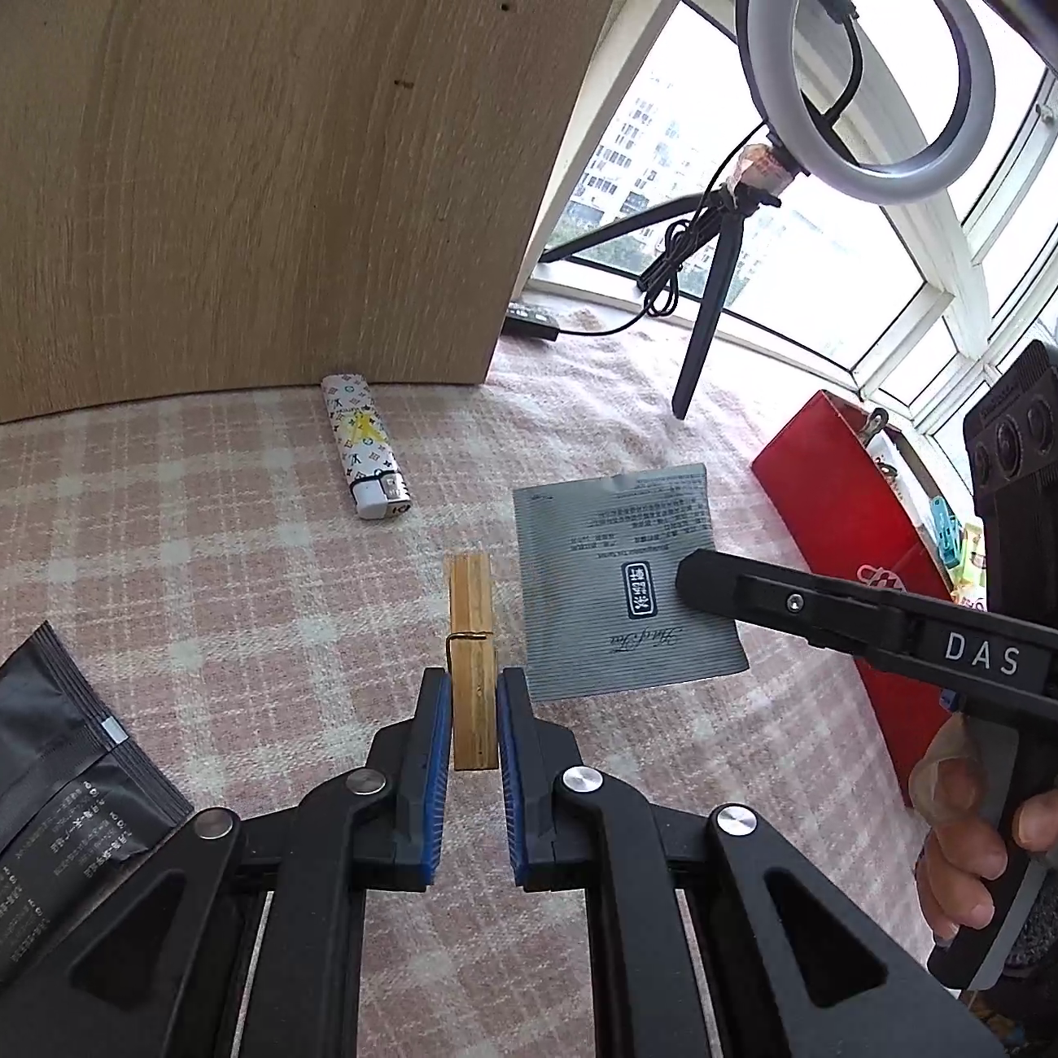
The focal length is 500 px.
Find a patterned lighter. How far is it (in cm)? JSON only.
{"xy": [372, 472], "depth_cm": 19.7}
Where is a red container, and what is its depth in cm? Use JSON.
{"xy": [815, 472], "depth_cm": 29.1}
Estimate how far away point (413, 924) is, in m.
0.12
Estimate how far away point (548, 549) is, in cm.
15.9
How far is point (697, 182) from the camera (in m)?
0.36
